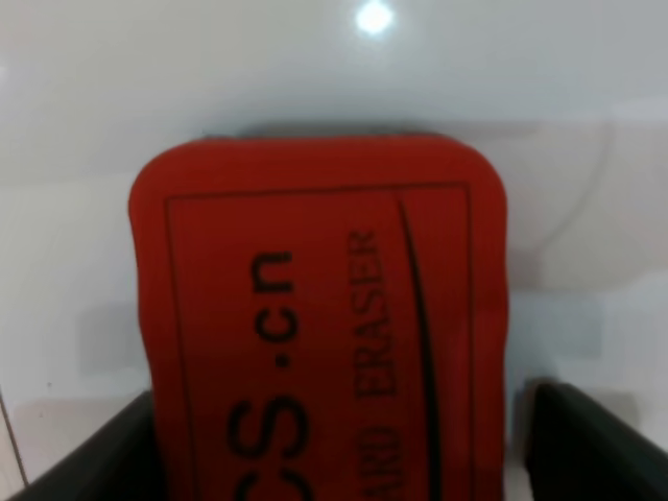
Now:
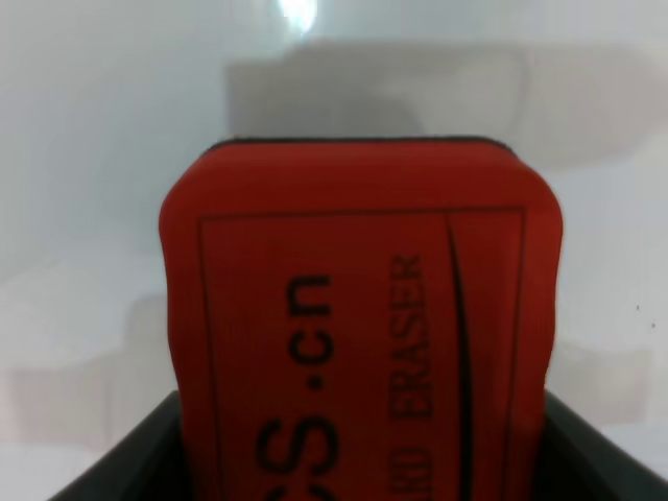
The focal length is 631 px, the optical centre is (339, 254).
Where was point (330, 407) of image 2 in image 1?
moved
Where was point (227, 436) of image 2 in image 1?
moved
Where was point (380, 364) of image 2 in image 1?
moved
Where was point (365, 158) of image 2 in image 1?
moved
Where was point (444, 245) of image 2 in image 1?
moved
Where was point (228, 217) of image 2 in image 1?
moved
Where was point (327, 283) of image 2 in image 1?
moved
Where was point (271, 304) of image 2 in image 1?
moved
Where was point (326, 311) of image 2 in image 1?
moved
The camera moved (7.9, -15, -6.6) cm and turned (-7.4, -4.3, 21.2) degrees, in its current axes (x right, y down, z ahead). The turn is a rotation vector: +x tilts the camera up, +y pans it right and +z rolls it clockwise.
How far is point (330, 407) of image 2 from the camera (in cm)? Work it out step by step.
Match in image 1: it moved, so can't triangulate
Depth by eye: about 9.8 cm
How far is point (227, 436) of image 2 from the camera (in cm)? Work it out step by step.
Match in image 1: it moved, so can't triangulate
Depth by eye: about 9.8 cm
